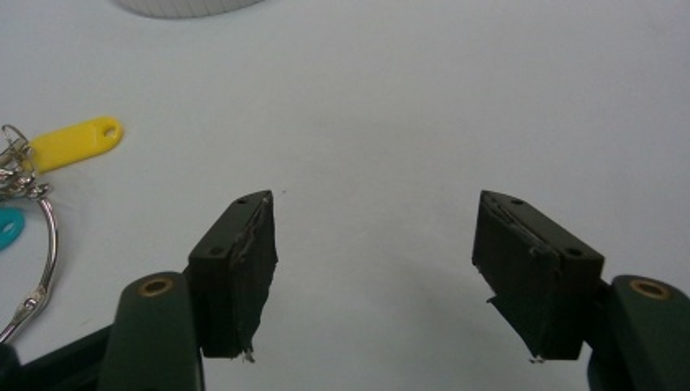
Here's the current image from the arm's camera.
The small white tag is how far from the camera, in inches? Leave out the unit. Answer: no small white tag visible
Depth-wise, point 415,83 or point 515,228: which comes first? Answer: point 515,228
What distance is the yellow tag from the camera at, in inches? Leave out the unit. Answer: 6.9
How far is point 72,127 from me, looking through this camera, in inches? Leave out the unit. Answer: 7.0
